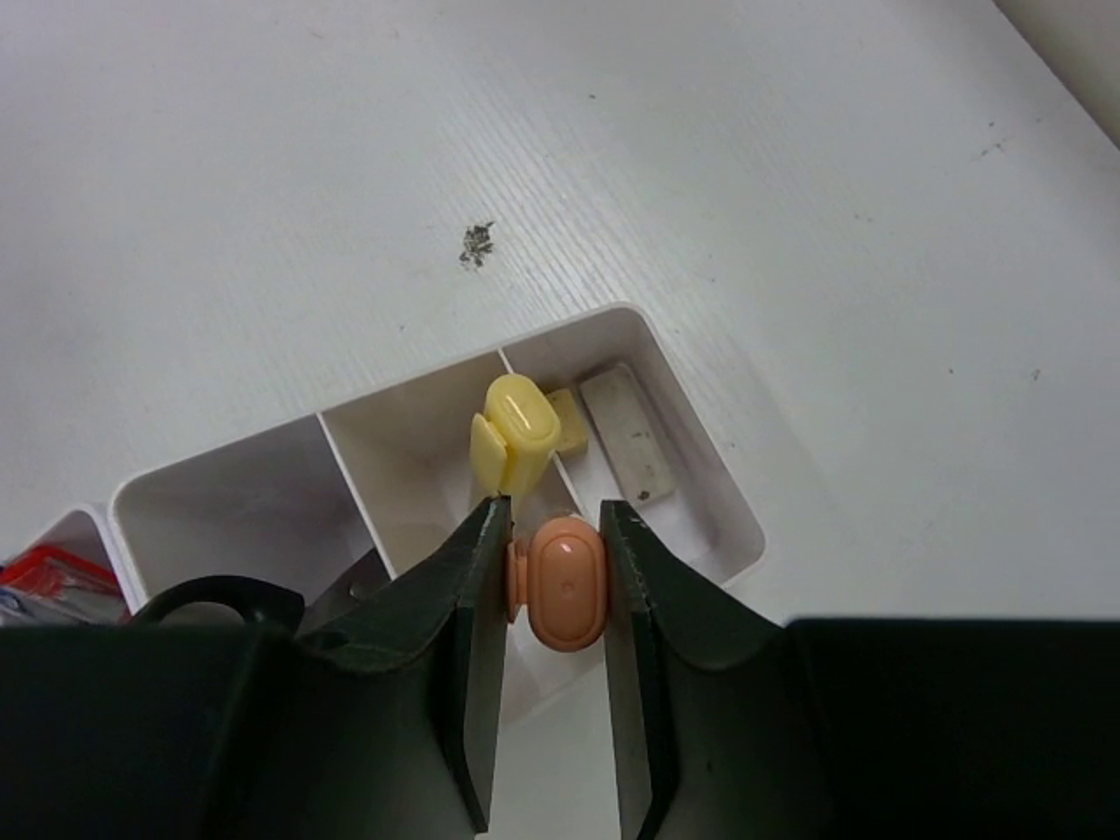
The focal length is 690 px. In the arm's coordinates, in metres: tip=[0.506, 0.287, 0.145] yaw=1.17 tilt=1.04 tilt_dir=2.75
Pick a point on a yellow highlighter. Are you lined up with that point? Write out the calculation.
Yellow highlighter: at (515, 433)
Spot straight below the gripper: (554, 513)
Offset right in the picture ≈ -0.010 m
Offset up in the picture ≈ 0.021 m
Picture right, in the arm's axes = (cos(yaw), sin(yaw)) = (cos(1.17), sin(1.17)) = (0.390, 0.921)
Picture up, in the arm's axes = (-sin(yaw), cos(yaw)) = (-0.921, 0.390)
Move = offset right × picture right + offset up × picture up = -0.010 × (0.390, 0.921) + 0.021 × (-0.921, 0.390) = (-0.023, -0.001) m
New position = tip + move = (0.506, 0.287) + (-0.023, -0.001) = (0.483, 0.286) m
Distance to move = √((-0.023)² + (-0.001)²) = 0.023 m
Lined up (within 0.02 m)? 0.023 ≥ 0.02, so no
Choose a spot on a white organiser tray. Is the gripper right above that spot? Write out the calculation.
White organiser tray: at (282, 506)
Spot straight below the gripper: (554, 513)
Offset right in the picture ≈ -0.085 m
Offset up in the picture ≈ 0.005 m
Picture right, in the arm's axes = (cos(yaw), sin(yaw)) = (cos(1.17), sin(1.17)) = (0.390, 0.921)
Picture up, in the arm's axes = (-sin(yaw), cos(yaw)) = (-0.921, 0.390)
Move = offset right × picture right + offset up × picture up = -0.085 × (0.390, 0.921) + 0.005 × (-0.921, 0.390) = (-0.038, -0.076) m
New position = tip + move = (0.506, 0.287) + (-0.038, -0.076) = (0.468, 0.211) m
Distance to move = √((-0.038)² + (-0.076)²) = 0.085 m
Lined up (within 0.02 m)? 0.085 ≥ 0.02, so no
